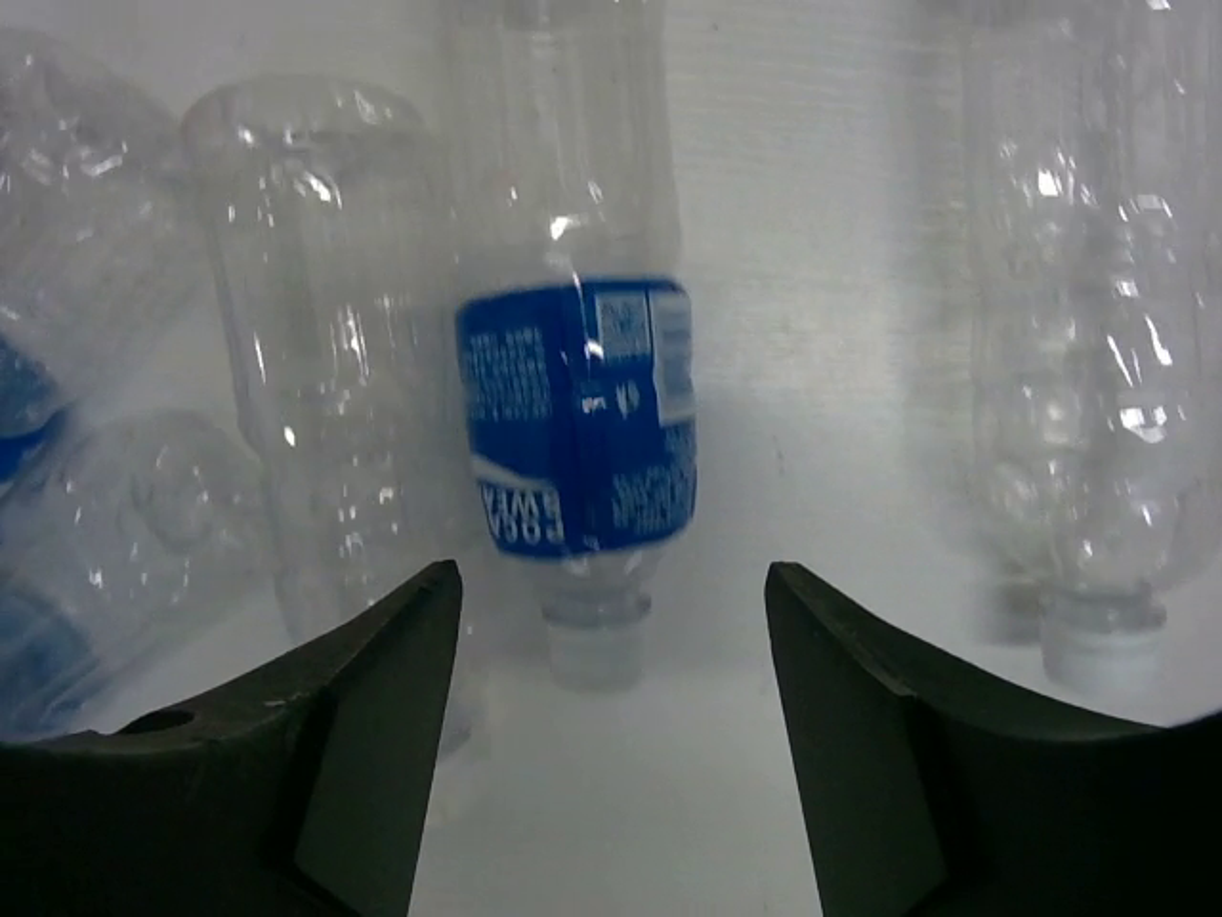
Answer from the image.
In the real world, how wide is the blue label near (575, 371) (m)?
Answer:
0.060 m
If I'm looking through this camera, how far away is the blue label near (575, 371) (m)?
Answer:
0.184 m
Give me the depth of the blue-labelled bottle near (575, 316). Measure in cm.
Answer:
18.2 cm
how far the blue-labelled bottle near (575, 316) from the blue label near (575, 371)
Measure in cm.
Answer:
1.3 cm
